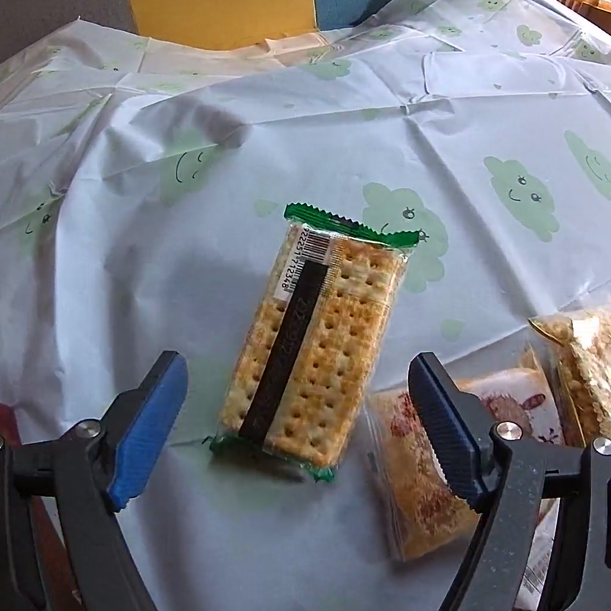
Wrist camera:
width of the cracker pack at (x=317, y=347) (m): 0.05
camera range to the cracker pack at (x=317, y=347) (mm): 129
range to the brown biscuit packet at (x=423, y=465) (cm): 11
